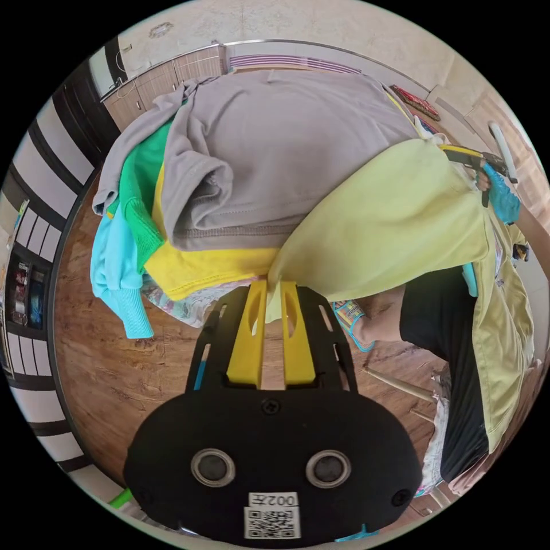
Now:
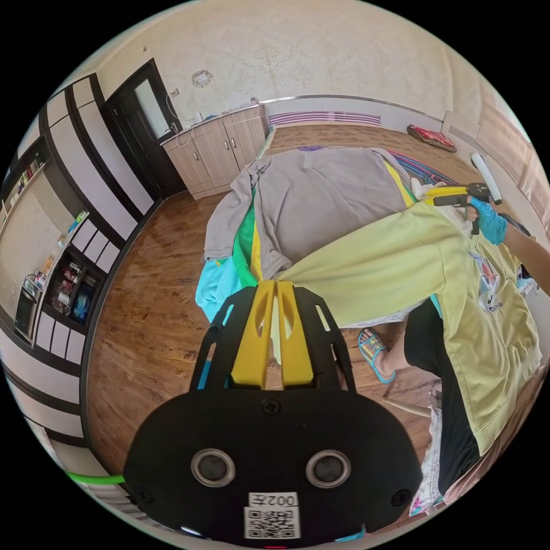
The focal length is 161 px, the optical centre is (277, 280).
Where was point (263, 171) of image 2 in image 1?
[205, 83]
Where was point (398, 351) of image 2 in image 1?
[389, 324]
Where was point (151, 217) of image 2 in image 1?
[91, 186]
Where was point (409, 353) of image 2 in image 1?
[405, 329]
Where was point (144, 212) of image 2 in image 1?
[83, 182]
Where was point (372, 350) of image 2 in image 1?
[350, 317]
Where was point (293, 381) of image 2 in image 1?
on the gripper
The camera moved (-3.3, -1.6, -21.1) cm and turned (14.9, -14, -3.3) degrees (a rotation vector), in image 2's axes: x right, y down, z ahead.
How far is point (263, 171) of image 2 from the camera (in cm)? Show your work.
In image 1: (205, 83)
Lens distortion: too large to triangulate
Estimated depth ≈ 57.1 cm
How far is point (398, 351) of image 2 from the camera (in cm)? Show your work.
In image 1: (389, 324)
Lens distortion: too large to triangulate
Estimated depth ≈ 52.2 cm
